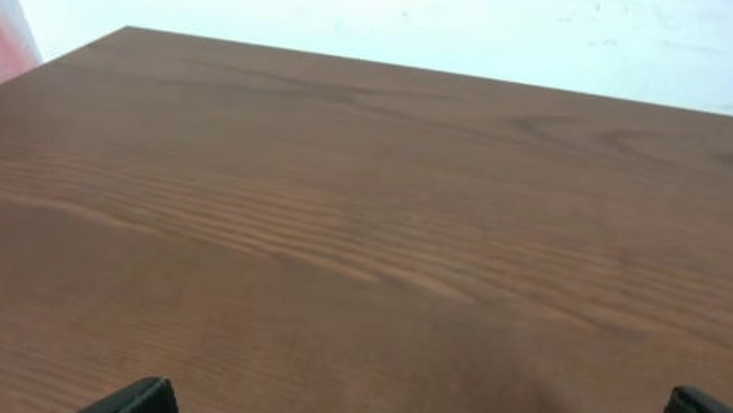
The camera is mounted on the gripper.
Q1. Under 500 millimetres from the camera, the spot at pixel (147, 276)? (yes/no)
A1. yes

Q2. does the spot at pixel (375, 141) exceed 640 millimetres in distance from the camera
(yes/no)
A2. no

Q3. Can you estimate how far the spot at pixel (134, 45) is from the spot at pixel (628, 350) (mm)?
A3. 639

Q4. depth of the spot at pixel (430, 34) relative to the spot at pixel (152, 404), how much more
I need it in mm.
A4. 526

